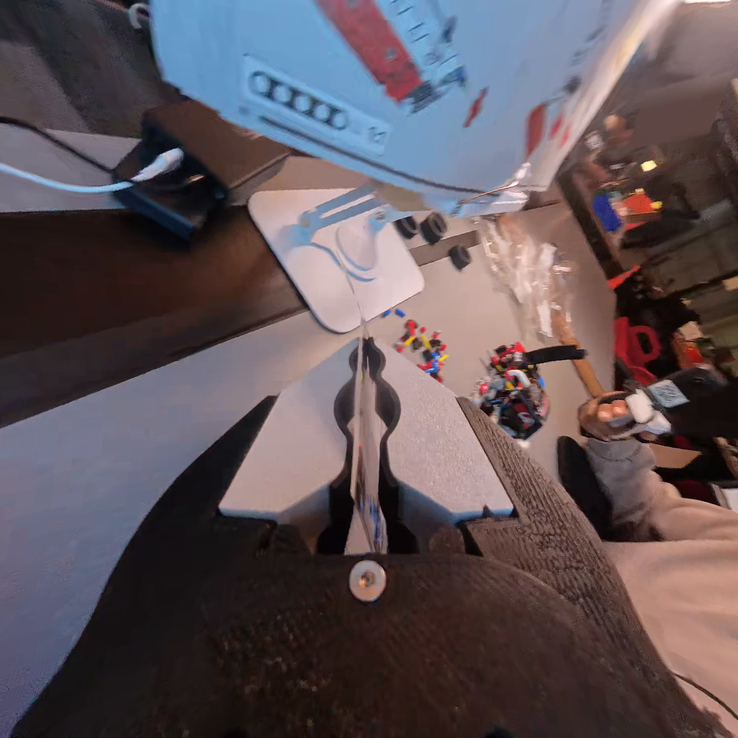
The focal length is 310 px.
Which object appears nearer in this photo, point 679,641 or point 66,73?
point 66,73

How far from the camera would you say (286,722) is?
0.037m

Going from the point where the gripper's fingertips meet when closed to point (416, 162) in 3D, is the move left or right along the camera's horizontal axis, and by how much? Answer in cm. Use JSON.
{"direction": "right", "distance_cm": 2.4}

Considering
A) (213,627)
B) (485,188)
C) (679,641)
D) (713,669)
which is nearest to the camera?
(213,627)

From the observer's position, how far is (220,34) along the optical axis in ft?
0.356

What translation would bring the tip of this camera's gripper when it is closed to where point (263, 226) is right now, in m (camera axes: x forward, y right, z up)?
(0.153, -0.104, 0.127)

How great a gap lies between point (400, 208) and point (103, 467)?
237mm

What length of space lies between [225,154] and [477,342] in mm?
429

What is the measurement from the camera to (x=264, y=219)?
1.013 feet

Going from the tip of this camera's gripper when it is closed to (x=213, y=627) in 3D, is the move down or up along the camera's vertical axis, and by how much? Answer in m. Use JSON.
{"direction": "down", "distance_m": 0.052}

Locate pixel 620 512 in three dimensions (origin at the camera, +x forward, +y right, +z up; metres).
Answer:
(0.603, 0.490, -0.279)

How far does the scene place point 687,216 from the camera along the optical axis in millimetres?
3580

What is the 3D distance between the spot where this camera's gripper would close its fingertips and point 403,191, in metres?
0.102

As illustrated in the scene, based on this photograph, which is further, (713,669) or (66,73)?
(713,669)

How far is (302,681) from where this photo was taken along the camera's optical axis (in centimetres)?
4.0

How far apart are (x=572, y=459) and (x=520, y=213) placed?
69.1 cm

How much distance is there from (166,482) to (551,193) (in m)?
1.723

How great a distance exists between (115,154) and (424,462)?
32.5cm

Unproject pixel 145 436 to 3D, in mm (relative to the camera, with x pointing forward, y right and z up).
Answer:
(195, -141, -42)

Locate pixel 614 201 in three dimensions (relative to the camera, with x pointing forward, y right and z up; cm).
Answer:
(239.4, 190.0, 129.4)

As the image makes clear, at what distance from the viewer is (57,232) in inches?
7.84

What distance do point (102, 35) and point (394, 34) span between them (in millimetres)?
308

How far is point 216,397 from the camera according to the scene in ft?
0.749

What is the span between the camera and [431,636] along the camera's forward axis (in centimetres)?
4.4

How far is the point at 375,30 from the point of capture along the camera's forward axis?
0.115 meters

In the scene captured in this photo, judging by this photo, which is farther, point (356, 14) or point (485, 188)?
point (485, 188)

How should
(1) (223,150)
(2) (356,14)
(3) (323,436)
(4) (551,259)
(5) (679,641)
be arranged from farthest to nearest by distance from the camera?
(4) (551,259), (5) (679,641), (1) (223,150), (2) (356,14), (3) (323,436)
